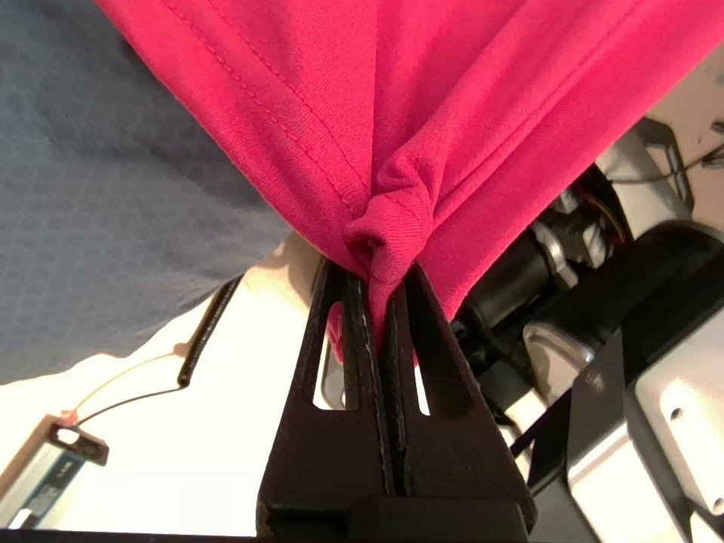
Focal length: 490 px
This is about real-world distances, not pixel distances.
dist point [186, 414] to point [637, 348]:
69 centimetres
point [637, 348] camera distance:
36 centimetres
direct distance point [265, 409]–point [130, 82]:
77 centimetres
distance from camera to point [265, 409]:
86 centimetres
point [186, 414] z-depth:
80 centimetres
